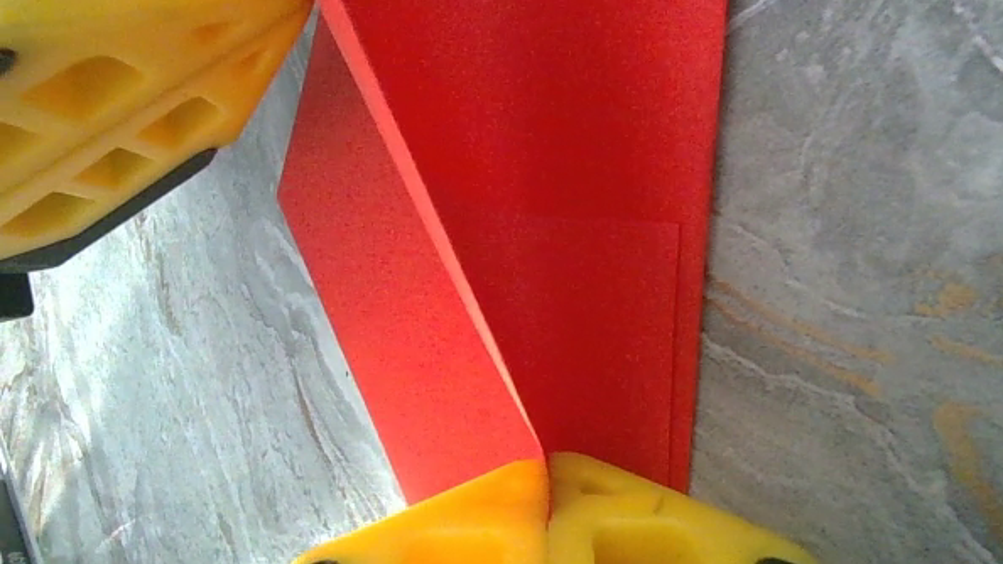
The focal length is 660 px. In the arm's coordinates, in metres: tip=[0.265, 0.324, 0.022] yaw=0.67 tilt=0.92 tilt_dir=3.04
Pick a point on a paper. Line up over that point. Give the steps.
Paper: pixel (574, 71)
Going straight down, the gripper lands at: (579, 482)
Offset right in the image: about 0.014 m
Offset up in the image: about 0.055 m
Image right, in the arm's axes = (cos(yaw), sin(yaw)) = (cos(0.67), sin(0.67)) = (0.784, 0.621)
Image up, in the arm's axes = (-sin(yaw), cos(yaw)) = (-0.621, 0.784)
Move = offset right * image right + offset up * image up = 0.014 * (0.784, 0.621) + 0.055 * (-0.621, 0.784) = (-0.023, 0.052) m
Target = tip + move = (0.265, 0.324) + (-0.023, 0.052) = (0.242, 0.376) m
Distance to move = sqrt((-0.023)^2 + 0.052^2) = 0.057 m
Already lined up (within 0.02 m)? 0.057 >= 0.02, so no
